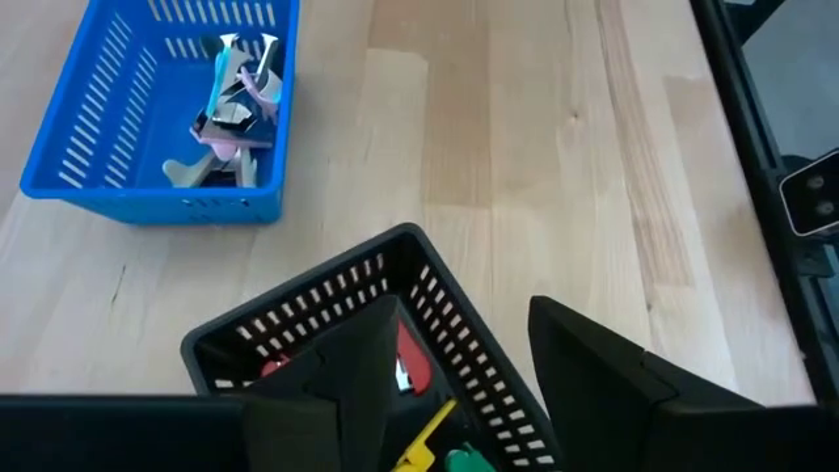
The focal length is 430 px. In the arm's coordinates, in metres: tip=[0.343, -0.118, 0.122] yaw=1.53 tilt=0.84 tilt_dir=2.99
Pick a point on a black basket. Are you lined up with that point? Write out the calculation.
Black basket: at (395, 266)
Where the gripper would land if lowered straight down: (416, 388)
Offset right in the image ~ -0.013 m
Offset up in the image ~ 0.057 m
Image right, in the arm's axes = (cos(yaw), sin(yaw)) = (cos(1.53), sin(1.53)) = (0.041, 0.999)
Image up, in the arm's axes = (-sin(yaw), cos(yaw)) = (-0.999, 0.041)
Move = offset right * image right + offset up * image up = -0.013 * (0.041, 0.999) + 0.057 * (-0.999, 0.041) = (-0.057, -0.011) m
New position = tip + move = (0.343, -0.118) + (-0.057, -0.011) = (0.286, -0.129) m
Length of the move = sqrt((-0.057)**2 + (-0.011)**2) = 0.058 m
Lined up (within 0.02 m)? 0.058 >= 0.02, so no
